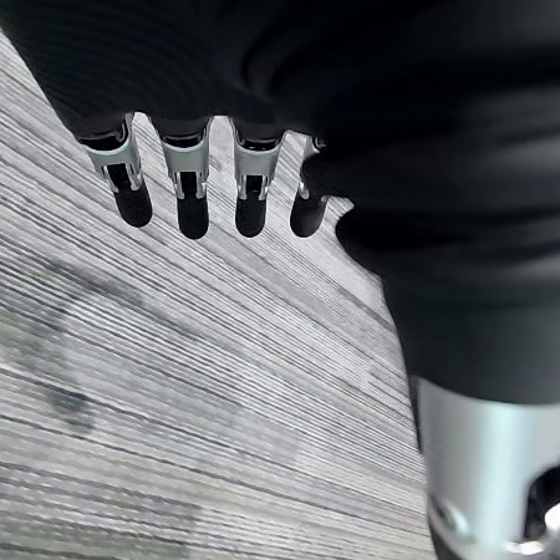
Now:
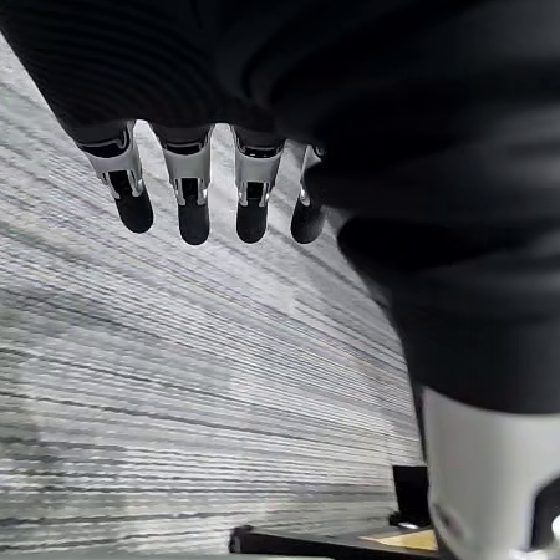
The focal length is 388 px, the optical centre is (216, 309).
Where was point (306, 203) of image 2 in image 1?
on the gripper
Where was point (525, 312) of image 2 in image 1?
on the gripper
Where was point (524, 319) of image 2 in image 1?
on the gripper
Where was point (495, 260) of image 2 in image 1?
on the gripper
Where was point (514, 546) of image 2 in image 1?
on the gripper
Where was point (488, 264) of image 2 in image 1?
on the gripper
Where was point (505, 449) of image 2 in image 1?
on the gripper
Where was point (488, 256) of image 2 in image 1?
on the gripper
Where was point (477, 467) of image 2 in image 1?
on the gripper
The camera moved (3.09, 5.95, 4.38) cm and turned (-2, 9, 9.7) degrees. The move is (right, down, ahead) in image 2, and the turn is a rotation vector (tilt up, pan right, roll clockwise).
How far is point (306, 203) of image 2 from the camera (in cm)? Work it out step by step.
Match in image 1: it moves with the camera, so can't triangulate
Depth ≈ 17.1 cm
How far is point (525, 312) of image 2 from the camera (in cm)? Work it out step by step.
Match in image 1: it moves with the camera, so can't triangulate
Depth ≈ 5.1 cm
